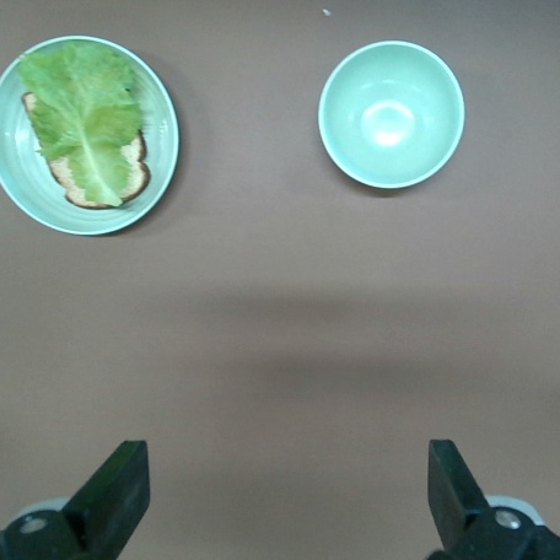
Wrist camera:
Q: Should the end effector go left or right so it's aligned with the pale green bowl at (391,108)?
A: It's right for the pale green bowl at (391,108).
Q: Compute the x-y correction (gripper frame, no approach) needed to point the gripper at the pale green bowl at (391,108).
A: Shift 8.3 cm right and 19.8 cm up.
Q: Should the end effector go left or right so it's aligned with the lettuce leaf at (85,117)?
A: It's left for the lettuce leaf at (85,117).
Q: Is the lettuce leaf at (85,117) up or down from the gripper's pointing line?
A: It's up in the gripper's frame.
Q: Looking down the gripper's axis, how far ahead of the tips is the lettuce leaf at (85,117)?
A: Around 32.3 cm to go.
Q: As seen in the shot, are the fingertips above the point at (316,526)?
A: Yes.
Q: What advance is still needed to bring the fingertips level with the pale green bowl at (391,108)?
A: 33.8 cm from the fingertips.
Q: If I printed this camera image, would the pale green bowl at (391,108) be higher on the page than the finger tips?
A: Yes.
